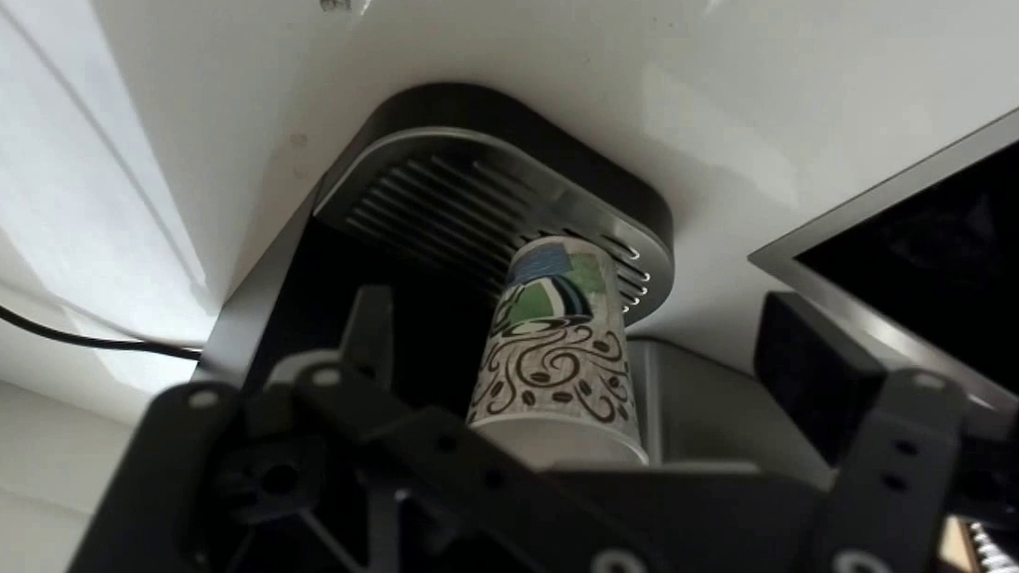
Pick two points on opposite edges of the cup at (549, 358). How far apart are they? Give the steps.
True size ~ 7.1 cm
Opposite edges: (479, 370), (626, 346)
Size in pixels = sqrt((626 - 479)**2 + (370 - 346)**2) = 149 px
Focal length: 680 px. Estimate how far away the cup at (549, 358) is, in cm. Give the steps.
Distance from the camera = focal length * true size / size in pixels = 680 * 7.1 / 149 = 32.4 cm
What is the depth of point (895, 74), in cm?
30.4
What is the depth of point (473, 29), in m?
0.324
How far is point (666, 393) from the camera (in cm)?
47.7
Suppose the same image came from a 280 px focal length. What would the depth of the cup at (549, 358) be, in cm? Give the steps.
Distance from the camera = focal length * true size / size in pixels = 280 * 7.1 / 149 = 13.3 cm
